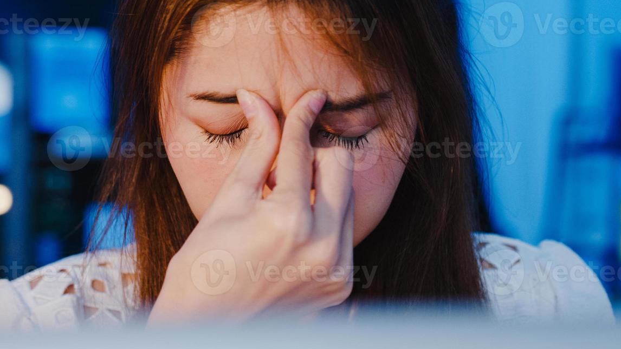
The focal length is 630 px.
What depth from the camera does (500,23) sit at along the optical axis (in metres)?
3.05

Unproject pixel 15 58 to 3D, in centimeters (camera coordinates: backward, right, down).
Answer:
(-305, -141, -55)

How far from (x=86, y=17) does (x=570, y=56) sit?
231 cm

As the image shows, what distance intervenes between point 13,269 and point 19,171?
47 cm

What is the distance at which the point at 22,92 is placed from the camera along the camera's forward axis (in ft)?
9.97

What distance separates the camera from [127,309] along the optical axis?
1090 millimetres

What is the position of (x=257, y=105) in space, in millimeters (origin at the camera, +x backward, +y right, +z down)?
(-714, -59, -78)

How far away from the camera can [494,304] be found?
1143 mm

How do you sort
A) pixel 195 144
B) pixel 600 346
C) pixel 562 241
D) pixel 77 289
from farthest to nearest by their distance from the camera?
1. pixel 562 241
2. pixel 77 289
3. pixel 195 144
4. pixel 600 346

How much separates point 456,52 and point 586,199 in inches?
92.6

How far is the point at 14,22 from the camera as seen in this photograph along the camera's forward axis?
117 inches

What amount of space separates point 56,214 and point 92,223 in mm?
2225

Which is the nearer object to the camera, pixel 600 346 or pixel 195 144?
pixel 600 346

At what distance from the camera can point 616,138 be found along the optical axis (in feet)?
9.90

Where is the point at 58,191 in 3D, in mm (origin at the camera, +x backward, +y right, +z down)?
(-3177, -1247, 83)

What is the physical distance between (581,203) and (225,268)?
2776 millimetres

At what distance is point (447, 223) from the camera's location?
106 centimetres

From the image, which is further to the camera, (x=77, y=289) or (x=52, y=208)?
(x=52, y=208)

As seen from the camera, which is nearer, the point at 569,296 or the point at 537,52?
the point at 569,296

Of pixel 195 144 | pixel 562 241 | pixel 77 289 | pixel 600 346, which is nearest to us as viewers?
pixel 600 346

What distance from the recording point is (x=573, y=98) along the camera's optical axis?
9.76ft

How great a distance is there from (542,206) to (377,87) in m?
2.53

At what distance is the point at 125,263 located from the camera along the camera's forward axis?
1.13 metres
